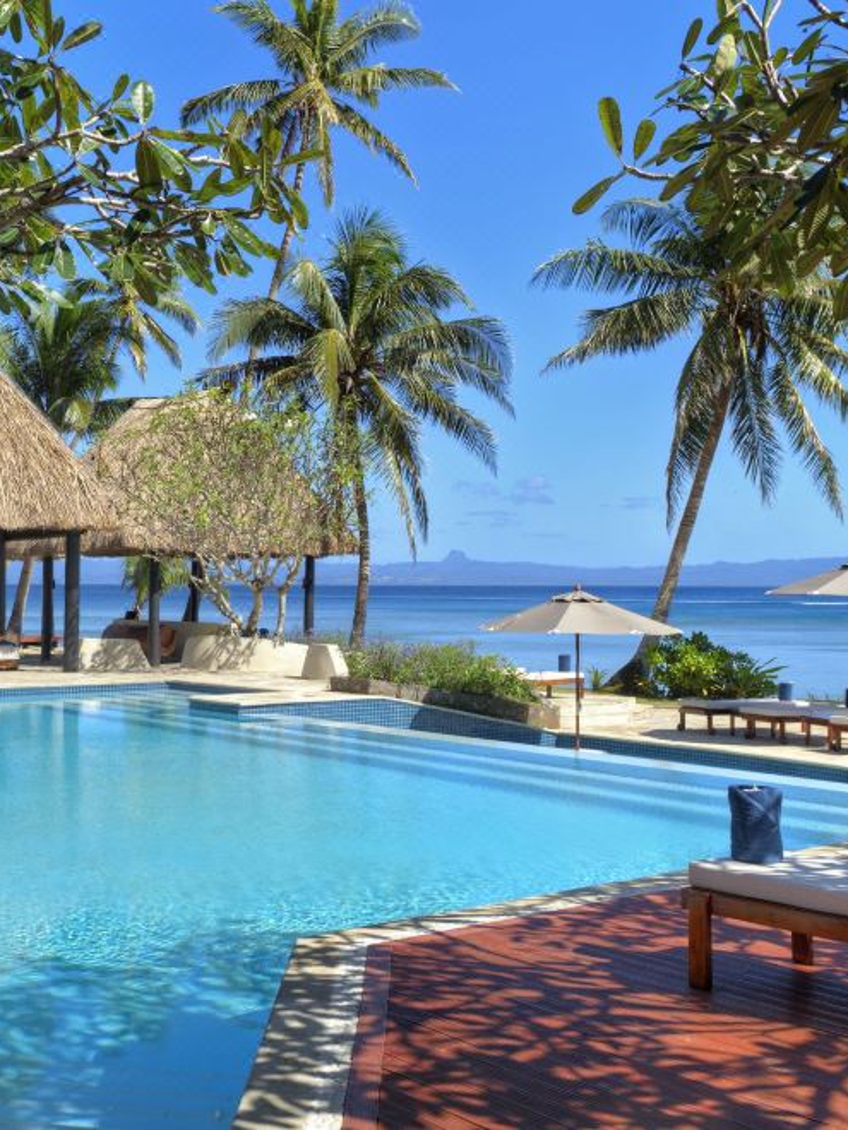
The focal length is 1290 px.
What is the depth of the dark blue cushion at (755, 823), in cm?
444.9
